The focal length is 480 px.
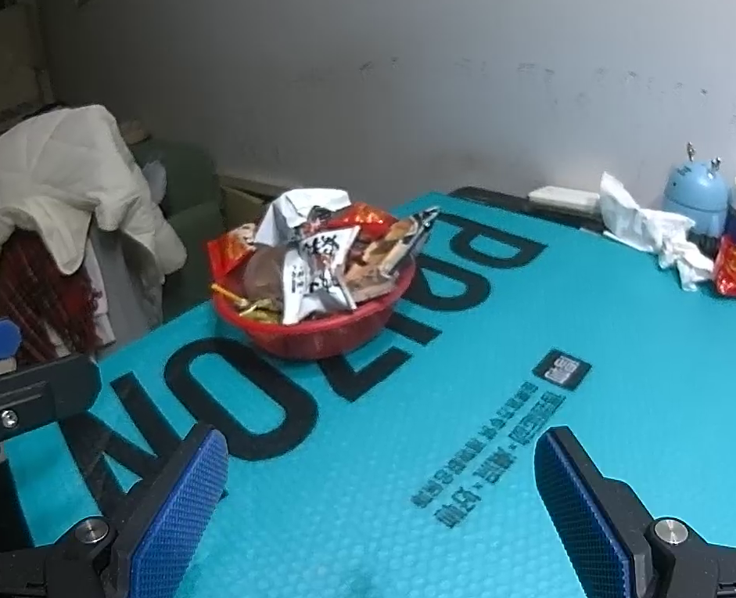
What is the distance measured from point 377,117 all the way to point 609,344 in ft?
1.98

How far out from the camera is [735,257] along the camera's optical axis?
39.8cm

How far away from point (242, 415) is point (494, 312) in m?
0.24

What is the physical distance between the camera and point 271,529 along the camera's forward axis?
0.881 ft

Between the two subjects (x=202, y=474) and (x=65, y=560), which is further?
(x=202, y=474)

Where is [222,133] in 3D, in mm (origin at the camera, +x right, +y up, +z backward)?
(-393, 444, -1204)

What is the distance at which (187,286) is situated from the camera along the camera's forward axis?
3.936 feet

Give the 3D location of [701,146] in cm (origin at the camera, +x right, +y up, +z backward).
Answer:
(40.2, 18.5, -46.1)

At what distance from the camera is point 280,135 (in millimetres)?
1036

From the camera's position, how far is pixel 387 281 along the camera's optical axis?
13.77 inches

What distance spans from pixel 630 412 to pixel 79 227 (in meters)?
0.82

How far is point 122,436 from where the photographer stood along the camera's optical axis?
1.104 feet

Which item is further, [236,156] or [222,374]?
[236,156]

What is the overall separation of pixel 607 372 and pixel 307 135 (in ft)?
2.65

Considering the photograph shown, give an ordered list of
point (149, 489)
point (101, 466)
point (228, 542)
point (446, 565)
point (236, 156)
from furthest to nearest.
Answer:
point (236, 156), point (101, 466), point (228, 542), point (446, 565), point (149, 489)

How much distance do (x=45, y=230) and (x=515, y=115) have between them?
0.77 meters

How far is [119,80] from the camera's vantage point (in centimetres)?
159.8

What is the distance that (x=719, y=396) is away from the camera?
11.70 inches

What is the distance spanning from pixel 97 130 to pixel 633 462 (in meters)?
0.86

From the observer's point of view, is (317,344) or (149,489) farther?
(317,344)

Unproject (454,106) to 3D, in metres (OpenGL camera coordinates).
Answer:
(0.131, 0.297, -0.695)

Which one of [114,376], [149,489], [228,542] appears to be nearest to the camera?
[149,489]

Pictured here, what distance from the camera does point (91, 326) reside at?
2.495 ft
